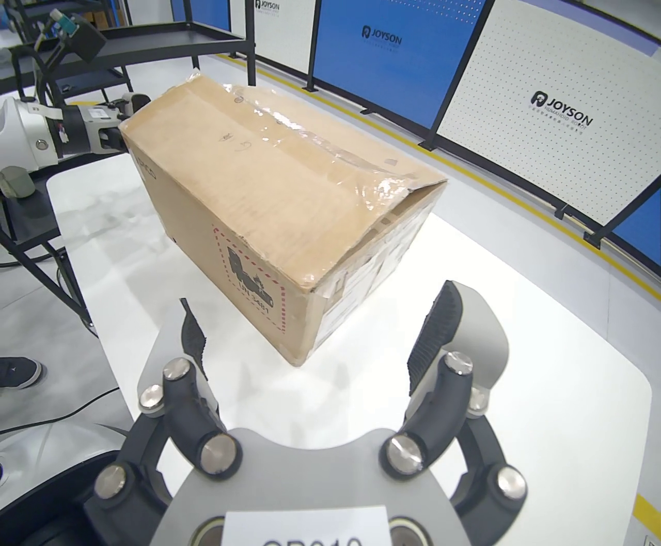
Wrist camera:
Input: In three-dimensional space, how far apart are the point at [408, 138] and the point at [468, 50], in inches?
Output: Estimated: 27.9 in.
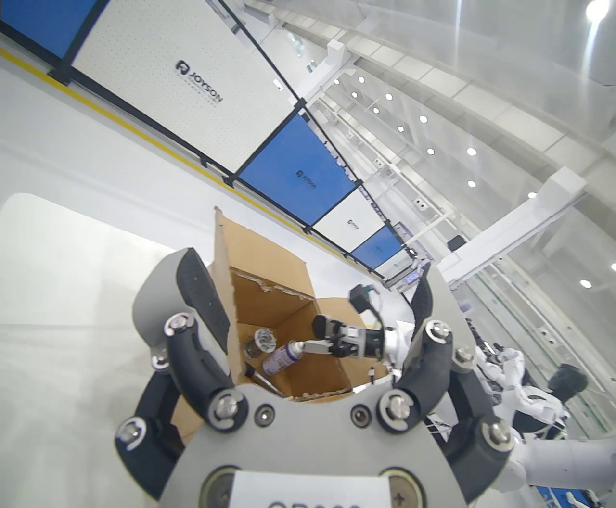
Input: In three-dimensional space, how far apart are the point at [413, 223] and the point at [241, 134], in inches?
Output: Estimated: 282.9 in.
